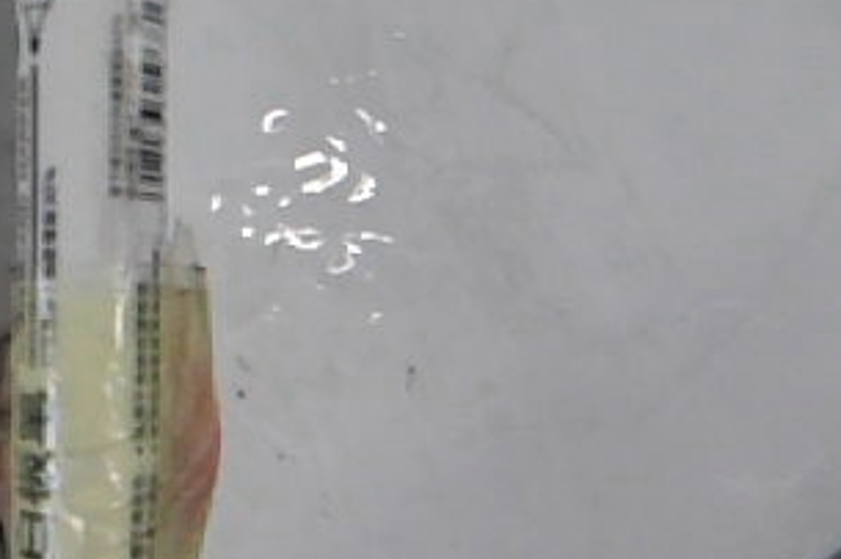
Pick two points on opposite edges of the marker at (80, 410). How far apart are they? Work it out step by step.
True size ≈ 1.7 cm
Edge pixels: (13, 410), (173, 412)
Size in the image = sqrt((173 - 13)^2 + (412 - 410)^2) = 160 px
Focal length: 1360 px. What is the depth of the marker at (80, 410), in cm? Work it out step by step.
Depth = focal length * true size / size in the image = 1360 * 1.7 / 160 = 14.4 cm
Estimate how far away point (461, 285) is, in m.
0.191
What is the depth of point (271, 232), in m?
0.175
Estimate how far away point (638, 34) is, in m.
0.207
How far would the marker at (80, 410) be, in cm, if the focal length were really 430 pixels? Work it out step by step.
Depth = focal length * true size / size in the image = 430 * 1.7 / 160 = 4.6 cm
